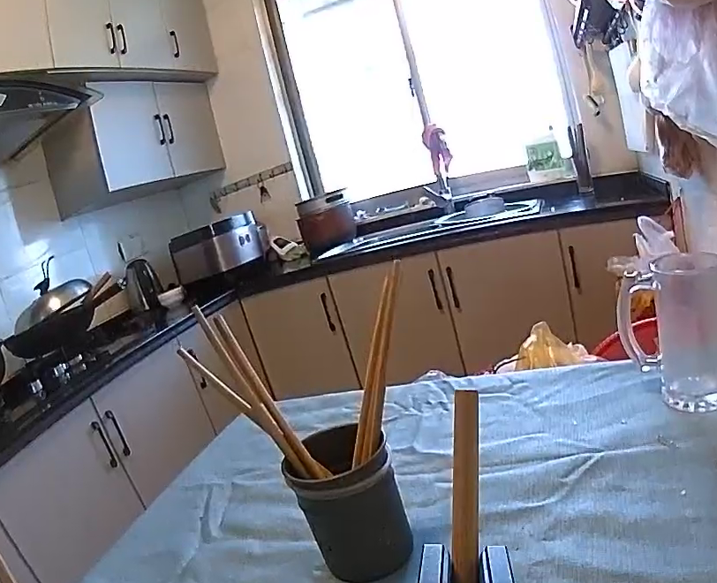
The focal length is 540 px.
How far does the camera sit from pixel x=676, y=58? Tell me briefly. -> The distance between the lens and pixel x=676, y=58 is 0.61 m.
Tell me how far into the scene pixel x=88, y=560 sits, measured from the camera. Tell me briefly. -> The depth at pixel x=88, y=560 is 1.06 m.
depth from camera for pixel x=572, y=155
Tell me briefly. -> The z-distance from the camera to pixel x=572, y=155 is 1.81 m.
